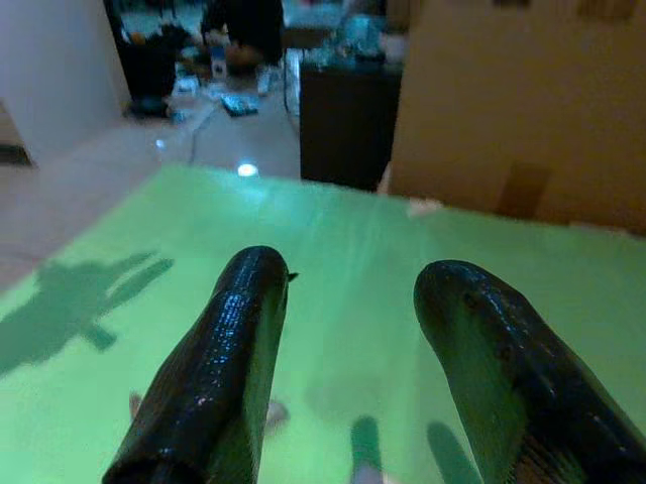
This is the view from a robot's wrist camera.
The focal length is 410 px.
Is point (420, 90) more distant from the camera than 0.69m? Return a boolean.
False

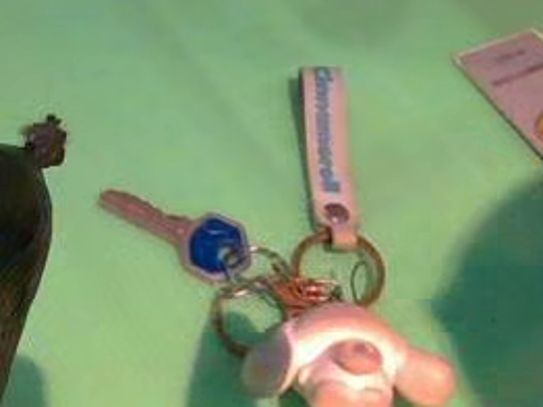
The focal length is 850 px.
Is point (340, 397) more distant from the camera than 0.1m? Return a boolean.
True

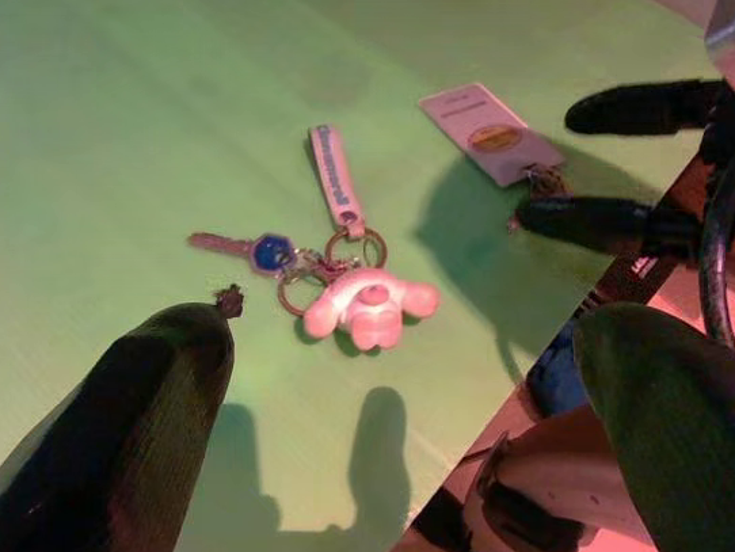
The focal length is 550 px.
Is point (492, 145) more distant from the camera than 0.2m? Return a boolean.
True

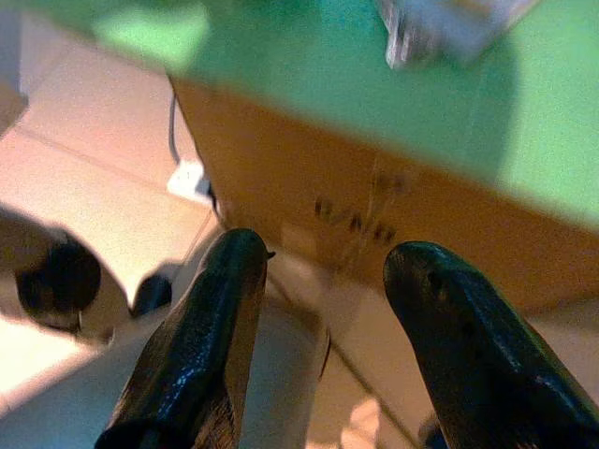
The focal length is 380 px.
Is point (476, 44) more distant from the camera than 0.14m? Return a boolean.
True

